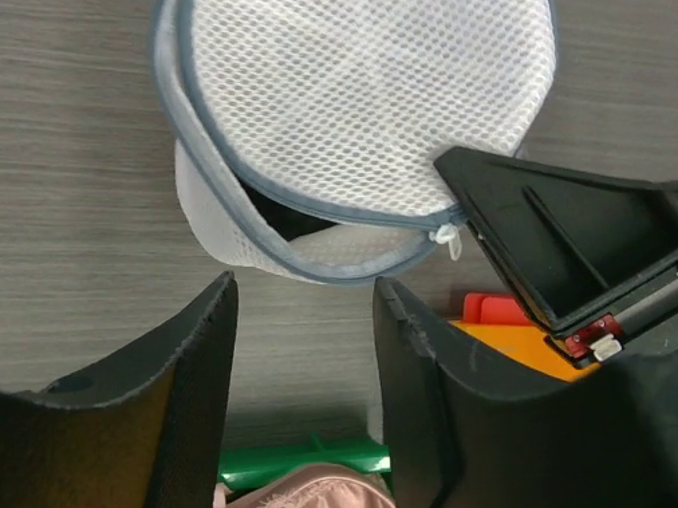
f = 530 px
- range to the laundry bag at x=342, y=39 from gripper tips (cm): 11.0
